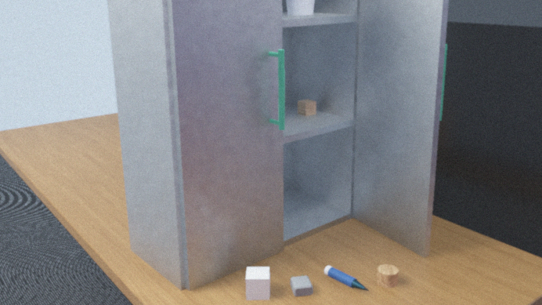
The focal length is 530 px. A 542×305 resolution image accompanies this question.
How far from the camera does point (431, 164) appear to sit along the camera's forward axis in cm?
97.5

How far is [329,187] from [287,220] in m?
0.139

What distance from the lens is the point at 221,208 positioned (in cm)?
93.9

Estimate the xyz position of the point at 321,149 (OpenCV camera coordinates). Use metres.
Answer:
(0.118, -0.007, 1.235)

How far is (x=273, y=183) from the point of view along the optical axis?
3.307 ft

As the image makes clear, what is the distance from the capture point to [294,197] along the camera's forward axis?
1302 mm

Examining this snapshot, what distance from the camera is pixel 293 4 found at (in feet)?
3.515

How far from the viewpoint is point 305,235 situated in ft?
3.688

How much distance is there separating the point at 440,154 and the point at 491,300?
52.9 centimetres

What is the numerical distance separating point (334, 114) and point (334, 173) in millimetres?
140

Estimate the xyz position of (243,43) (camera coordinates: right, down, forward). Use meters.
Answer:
(-0.047, -0.183, 0.887)

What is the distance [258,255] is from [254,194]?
4.96 inches

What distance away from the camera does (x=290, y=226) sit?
1.145m

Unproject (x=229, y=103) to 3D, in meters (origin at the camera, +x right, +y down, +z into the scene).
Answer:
(-0.071, -0.082, 0.897)

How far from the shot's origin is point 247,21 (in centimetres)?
88.2

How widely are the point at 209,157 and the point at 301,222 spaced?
1.146 feet

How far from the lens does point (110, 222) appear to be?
1.215m

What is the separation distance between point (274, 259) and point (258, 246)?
0.048 metres
